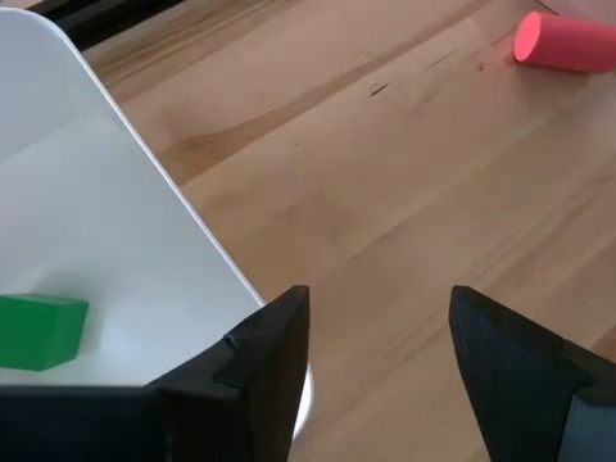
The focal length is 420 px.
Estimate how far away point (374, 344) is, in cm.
24.1
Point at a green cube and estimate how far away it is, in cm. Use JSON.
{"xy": [30, 330], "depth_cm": 18.8}
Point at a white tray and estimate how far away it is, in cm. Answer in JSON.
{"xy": [89, 193], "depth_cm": 22.5}
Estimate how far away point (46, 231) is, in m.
0.22
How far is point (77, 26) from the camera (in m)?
0.23
